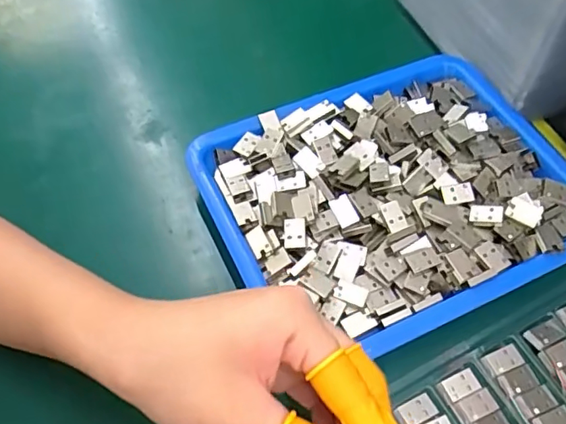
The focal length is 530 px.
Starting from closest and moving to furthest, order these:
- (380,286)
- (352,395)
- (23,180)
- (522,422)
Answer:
(352,395)
(522,422)
(380,286)
(23,180)

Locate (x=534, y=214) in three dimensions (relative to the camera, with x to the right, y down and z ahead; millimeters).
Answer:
(144, 2, 304)

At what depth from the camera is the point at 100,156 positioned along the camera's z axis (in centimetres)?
36.8

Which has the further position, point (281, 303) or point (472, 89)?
point (472, 89)

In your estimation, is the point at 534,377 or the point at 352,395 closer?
the point at 352,395

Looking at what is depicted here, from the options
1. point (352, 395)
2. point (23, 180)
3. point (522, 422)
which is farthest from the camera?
point (23, 180)

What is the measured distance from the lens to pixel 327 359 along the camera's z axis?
0.649 feet

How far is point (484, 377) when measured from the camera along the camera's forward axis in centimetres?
27.7

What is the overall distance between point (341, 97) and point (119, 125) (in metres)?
0.16

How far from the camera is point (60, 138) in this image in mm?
384

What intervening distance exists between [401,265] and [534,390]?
92mm

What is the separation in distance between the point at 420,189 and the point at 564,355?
0.12 metres

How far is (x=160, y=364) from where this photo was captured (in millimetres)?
196

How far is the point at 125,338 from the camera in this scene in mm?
205

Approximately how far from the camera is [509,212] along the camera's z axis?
0.30m

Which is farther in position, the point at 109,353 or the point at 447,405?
the point at 447,405

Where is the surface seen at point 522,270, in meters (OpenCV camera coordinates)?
(0.131, 0.032, 0.291)

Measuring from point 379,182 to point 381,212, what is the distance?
0.02m

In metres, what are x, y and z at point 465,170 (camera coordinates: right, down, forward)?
(0.112, -0.025, 0.324)

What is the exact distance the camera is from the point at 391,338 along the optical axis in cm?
26.9

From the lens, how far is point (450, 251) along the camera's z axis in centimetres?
30.3

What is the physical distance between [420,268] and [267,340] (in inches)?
5.13

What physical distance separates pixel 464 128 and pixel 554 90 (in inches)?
2.65
